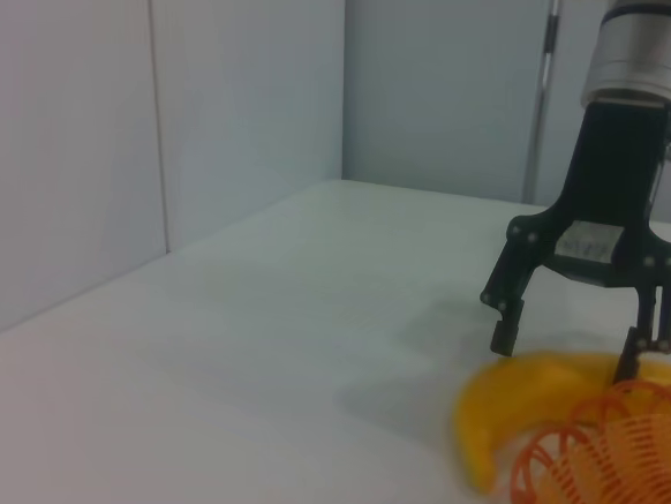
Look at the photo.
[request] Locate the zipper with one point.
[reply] I don't see any zipper in this image.
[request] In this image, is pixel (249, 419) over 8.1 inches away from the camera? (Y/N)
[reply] Y
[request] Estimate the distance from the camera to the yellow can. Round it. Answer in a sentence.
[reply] This image doesn't seem to have a yellow can in it.
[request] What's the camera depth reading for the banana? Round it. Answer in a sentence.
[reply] The depth is 15 inches.
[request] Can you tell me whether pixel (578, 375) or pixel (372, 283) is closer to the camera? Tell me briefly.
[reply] Pixel (578, 375), it seems.
